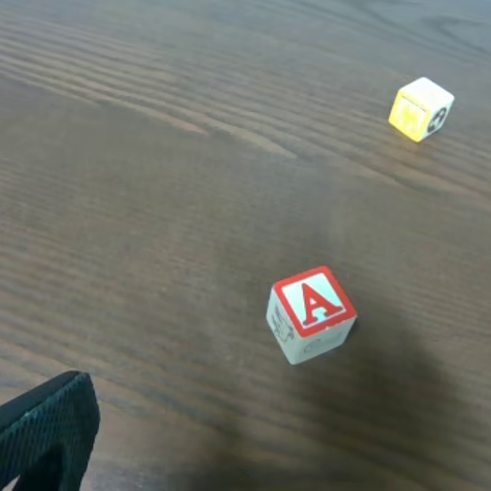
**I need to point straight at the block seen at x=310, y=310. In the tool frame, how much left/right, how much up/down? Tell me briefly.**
Move 0.1 inches to the right and 1.9 inches down.

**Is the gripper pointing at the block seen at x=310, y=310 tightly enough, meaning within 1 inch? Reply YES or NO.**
NO

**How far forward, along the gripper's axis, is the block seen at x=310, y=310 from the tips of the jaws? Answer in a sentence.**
The gripper's remaining advance to be level with the block seen at x=310, y=310 is 3.9 inches.

